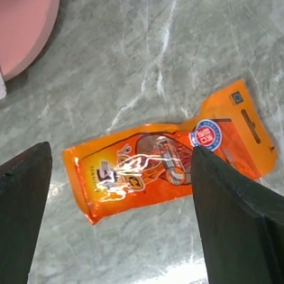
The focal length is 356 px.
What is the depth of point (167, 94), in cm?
31.4
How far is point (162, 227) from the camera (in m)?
0.311
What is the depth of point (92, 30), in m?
0.342
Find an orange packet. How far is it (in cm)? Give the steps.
Pixel: (170, 160)
Edges: (75, 198), (262, 124)
Size in the image = sqrt((262 - 75)^2 + (198 - 124)^2) = 201 px
Real size ≈ 17.4 cm
Depth = focal length * real size / size in the image = 356 * 17.4 / 201 = 30.8 cm
